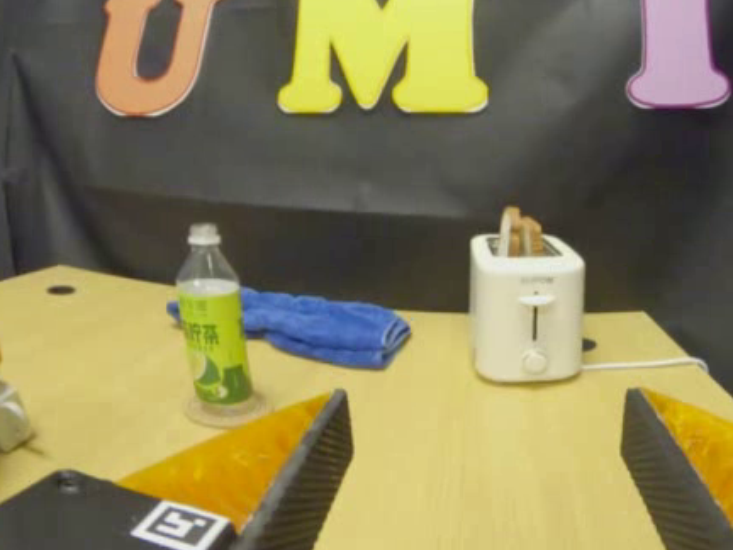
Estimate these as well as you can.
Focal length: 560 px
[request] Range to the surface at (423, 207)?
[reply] The depth is 842 mm.
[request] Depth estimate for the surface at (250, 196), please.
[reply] Close to 949 mm.
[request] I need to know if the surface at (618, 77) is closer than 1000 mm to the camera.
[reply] Yes
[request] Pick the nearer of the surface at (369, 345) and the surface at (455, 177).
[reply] The surface at (369, 345), I think.
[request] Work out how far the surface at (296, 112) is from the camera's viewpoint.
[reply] Close to 890 mm.
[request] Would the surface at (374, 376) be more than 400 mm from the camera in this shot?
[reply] Yes
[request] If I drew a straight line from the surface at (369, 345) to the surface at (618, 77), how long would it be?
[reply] My estimate is 559 mm.
